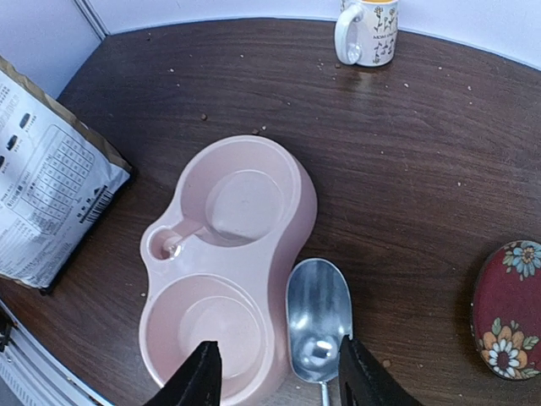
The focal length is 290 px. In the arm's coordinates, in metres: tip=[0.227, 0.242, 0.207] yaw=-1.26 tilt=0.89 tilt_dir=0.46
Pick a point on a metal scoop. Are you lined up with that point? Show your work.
Metal scoop: pixel (319, 319)
Spot straight below the gripper: (309, 342)
Error right in the picture ~ 0.010 m
Error up in the picture ~ 0.020 m
Picture right, in the arm's axes = (cos(yaw), sin(yaw)) = (cos(-1.26), sin(-1.26)) = (0.306, -0.952)
Picture up, in the arm's axes = (-sin(yaw), cos(yaw)) = (0.952, 0.306)
Move = error right * picture right + error up * picture up = 0.010 * (0.306, -0.952) + 0.020 * (0.952, 0.306) = (0.022, -0.003) m
Target = tip + move = (0.227, 0.242) + (0.022, -0.003) = (0.249, 0.239) m
Distance to move = sqrt(0.022**2 + (-0.003)**2) = 0.022 m
Lined up (within 0.02 m)? 0.022 >= 0.02, so no
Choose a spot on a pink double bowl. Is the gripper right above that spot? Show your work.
Pink double bowl: pixel (221, 251)
Spot straight below the gripper: (309, 342)
Error right in the picture ~ -0.079 m
Error up in the picture ~ 0.084 m
Picture right, in the arm's axes = (cos(yaw), sin(yaw)) = (cos(-1.26), sin(-1.26)) = (0.306, -0.952)
Picture up, in the arm's axes = (-sin(yaw), cos(yaw)) = (0.952, 0.306)
Move = error right * picture right + error up * picture up = -0.079 * (0.306, -0.952) + 0.084 * (0.952, 0.306) = (0.056, 0.101) m
Target = tip + move = (0.227, 0.242) + (0.056, 0.101) = (0.283, 0.343) m
Distance to move = sqrt(0.056**2 + 0.101**2) = 0.115 m
Lined up (within 0.02 m)? 0.115 >= 0.02, so no
